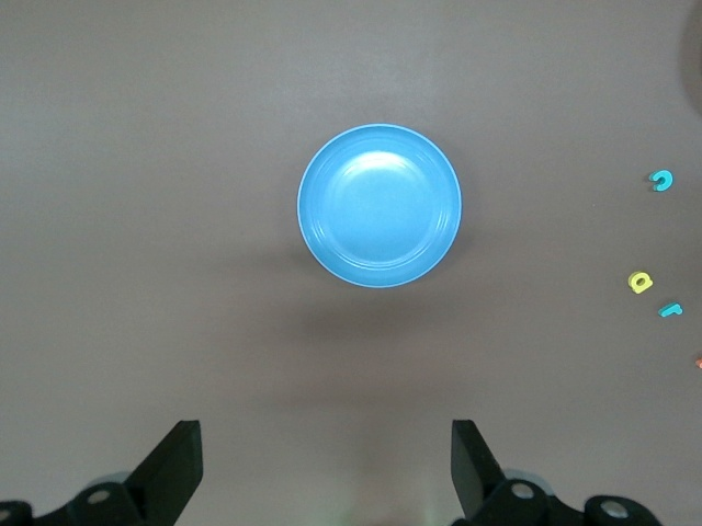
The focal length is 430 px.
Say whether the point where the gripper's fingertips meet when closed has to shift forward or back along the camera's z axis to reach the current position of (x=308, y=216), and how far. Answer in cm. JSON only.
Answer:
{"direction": "forward", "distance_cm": 35.6}

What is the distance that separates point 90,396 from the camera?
1.994 ft

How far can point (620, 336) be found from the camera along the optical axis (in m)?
0.574

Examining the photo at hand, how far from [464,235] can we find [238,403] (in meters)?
0.393

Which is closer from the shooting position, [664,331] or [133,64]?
[133,64]

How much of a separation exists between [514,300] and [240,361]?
1.252ft

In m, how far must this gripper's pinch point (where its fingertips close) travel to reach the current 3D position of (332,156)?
0.396

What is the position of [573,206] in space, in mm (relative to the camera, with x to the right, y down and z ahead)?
(275, -77, 531)

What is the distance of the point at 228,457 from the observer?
24.83 inches

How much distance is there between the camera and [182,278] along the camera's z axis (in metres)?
0.561

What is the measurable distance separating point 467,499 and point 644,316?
0.567 m

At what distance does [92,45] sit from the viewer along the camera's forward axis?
491mm

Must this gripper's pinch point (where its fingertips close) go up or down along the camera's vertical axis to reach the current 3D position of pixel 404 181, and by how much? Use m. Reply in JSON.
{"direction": "up", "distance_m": 0.168}

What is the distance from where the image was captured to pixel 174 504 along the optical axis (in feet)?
0.411

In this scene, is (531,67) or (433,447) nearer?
(531,67)

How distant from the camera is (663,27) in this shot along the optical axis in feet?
1.570

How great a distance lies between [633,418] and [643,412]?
0.015 m

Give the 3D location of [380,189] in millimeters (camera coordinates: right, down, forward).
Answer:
(31, -97, 523)

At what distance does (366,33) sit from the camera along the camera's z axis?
48.4 centimetres

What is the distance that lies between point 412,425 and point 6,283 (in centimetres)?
59.2

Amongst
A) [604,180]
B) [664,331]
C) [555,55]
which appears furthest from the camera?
[664,331]

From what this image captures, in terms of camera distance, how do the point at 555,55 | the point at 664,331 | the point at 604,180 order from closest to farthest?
the point at 555,55 < the point at 604,180 < the point at 664,331

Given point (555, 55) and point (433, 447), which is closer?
point (555, 55)

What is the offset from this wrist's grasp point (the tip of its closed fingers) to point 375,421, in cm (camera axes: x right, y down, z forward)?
(4.1, 15.9, 44.6)

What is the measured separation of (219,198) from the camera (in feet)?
1.753

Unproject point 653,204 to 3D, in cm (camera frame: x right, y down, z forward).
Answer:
(37.5, -8.0, 52.8)

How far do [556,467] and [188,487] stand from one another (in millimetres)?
647
